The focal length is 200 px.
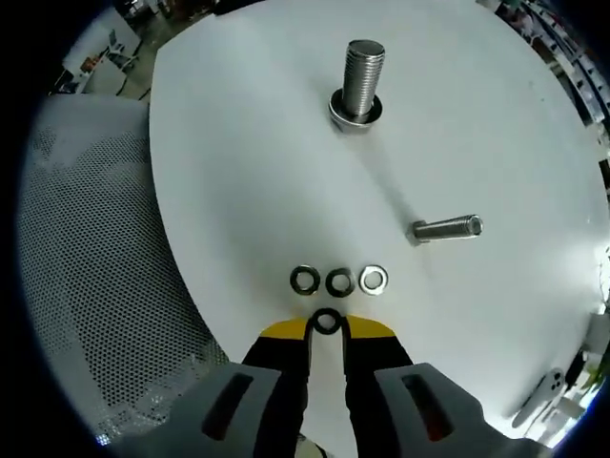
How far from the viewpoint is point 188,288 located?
12.9 centimetres

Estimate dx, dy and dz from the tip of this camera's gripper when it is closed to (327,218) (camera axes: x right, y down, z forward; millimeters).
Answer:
(-7, -63, 1)

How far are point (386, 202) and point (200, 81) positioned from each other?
227mm

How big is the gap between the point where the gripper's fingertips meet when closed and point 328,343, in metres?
0.02

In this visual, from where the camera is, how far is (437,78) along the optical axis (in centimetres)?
13.5

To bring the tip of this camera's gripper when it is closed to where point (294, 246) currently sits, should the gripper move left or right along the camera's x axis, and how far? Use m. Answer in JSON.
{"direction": "left", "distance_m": 0.027}

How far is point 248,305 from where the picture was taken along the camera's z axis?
126 mm

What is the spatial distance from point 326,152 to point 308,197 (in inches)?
1.35

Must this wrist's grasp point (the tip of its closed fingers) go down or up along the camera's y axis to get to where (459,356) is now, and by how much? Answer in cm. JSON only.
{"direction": "down", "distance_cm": 5.3}

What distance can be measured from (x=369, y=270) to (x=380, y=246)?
1.7cm

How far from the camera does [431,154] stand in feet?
0.42

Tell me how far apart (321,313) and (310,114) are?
0.464 feet

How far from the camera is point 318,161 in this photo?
0.13 m

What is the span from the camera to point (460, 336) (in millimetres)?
118

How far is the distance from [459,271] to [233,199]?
0.17 m

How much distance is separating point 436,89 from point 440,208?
0.398ft

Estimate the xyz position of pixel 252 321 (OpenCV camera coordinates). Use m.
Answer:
(-0.048, 0.064, 0.125)

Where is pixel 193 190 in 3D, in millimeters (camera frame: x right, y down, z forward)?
(-99, -31, 135)

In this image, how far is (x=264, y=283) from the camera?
0.13 meters

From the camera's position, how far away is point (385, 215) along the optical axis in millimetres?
127

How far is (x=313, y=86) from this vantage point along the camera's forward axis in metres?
0.14

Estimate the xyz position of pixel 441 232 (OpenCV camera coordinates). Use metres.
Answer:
(0.062, 0.001, 0.089)
